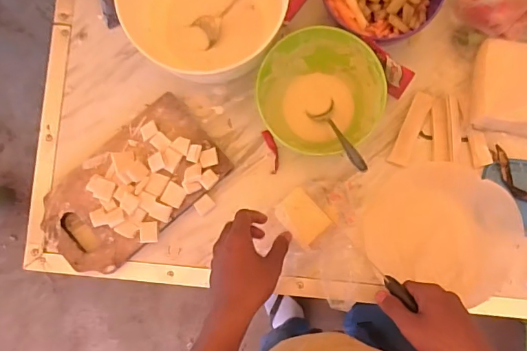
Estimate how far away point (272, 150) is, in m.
0.600
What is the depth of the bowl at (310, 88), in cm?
57.2
